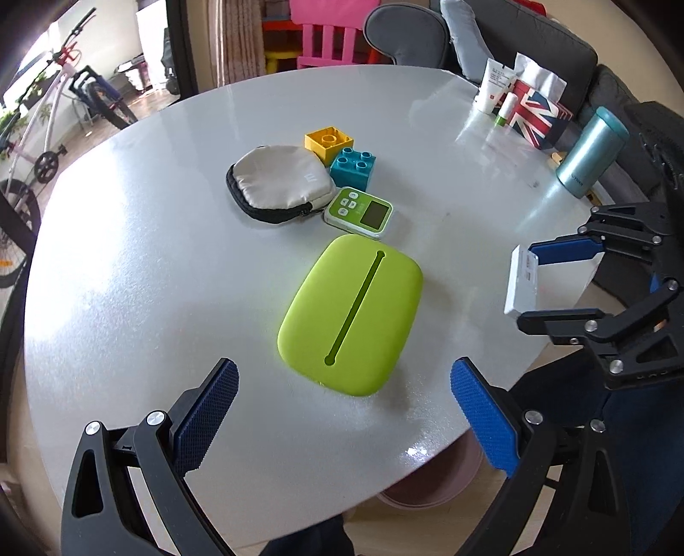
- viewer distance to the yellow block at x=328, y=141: 0.203 meters.
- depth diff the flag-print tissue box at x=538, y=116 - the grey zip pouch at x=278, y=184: 0.101 meters.
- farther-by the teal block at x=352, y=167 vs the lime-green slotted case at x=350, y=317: 0.050 meters.
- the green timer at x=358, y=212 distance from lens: 0.189 meters.
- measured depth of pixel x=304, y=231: 0.186 meters.
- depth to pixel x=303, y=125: 0.252 meters.
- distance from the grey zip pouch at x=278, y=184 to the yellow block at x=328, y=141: 0.066 meters.
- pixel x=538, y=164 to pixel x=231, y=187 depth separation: 0.124 meters.
